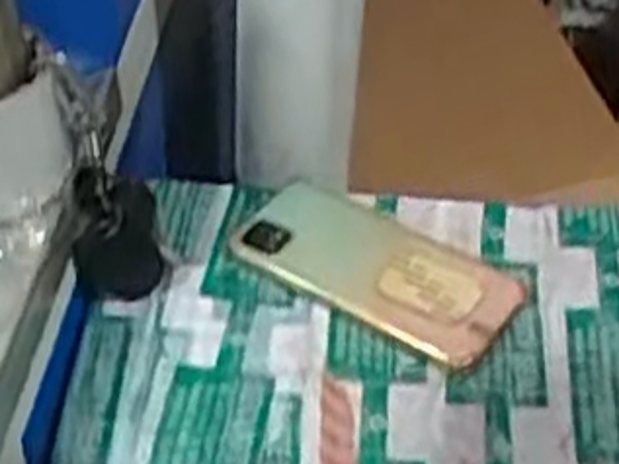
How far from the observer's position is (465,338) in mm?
719

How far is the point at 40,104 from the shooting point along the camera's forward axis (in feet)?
2.132

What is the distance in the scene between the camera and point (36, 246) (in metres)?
0.672

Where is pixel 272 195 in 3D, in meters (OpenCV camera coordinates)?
(-0.022, -0.022, 0.793)

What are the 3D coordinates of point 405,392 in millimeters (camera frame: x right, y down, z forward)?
(51, 87, 701)

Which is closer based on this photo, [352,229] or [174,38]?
[352,229]

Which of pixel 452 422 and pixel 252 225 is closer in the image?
pixel 452 422

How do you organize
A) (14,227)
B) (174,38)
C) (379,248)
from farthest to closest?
(174,38) > (379,248) > (14,227)

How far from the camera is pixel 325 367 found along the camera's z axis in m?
0.714

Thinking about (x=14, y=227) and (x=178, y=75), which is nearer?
(x=14, y=227)

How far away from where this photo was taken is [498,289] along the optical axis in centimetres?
74.5

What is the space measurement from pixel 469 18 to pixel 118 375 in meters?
0.782

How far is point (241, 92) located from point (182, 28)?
28.0 centimetres

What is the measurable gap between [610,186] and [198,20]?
1.184ft

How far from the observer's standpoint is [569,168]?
1.607 metres

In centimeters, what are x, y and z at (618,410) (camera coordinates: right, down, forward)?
(16.4, 9.5, 68.9)

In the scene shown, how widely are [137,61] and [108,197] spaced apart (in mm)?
130

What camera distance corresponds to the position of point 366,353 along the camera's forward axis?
71.7 cm

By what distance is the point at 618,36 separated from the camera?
144.7 centimetres

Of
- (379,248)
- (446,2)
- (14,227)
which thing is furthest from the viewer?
(446,2)

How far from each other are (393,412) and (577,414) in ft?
0.321

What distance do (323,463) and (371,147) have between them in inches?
29.44

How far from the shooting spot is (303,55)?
2.730 feet
